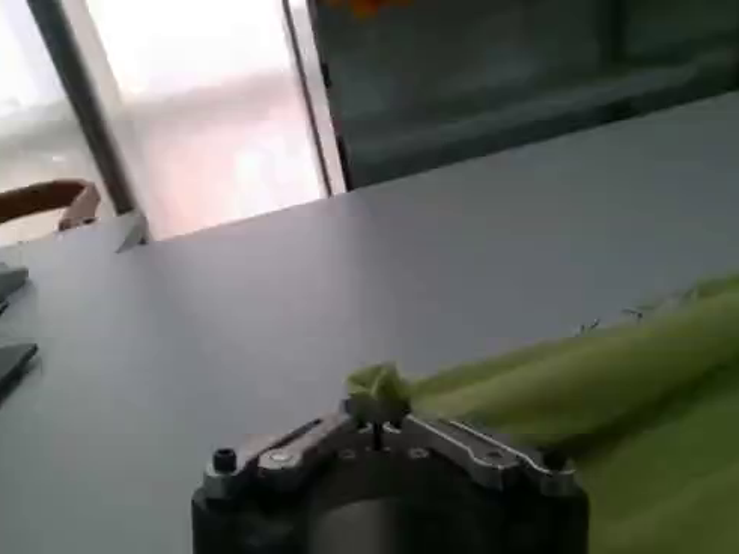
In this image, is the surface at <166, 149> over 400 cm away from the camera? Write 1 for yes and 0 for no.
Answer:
0
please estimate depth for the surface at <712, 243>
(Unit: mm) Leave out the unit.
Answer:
352
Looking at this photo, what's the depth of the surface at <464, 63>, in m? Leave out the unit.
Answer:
1.510
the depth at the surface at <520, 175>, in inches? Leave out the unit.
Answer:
22.2
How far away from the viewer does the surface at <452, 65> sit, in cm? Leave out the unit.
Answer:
150.5
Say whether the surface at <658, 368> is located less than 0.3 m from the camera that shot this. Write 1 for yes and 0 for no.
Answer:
1
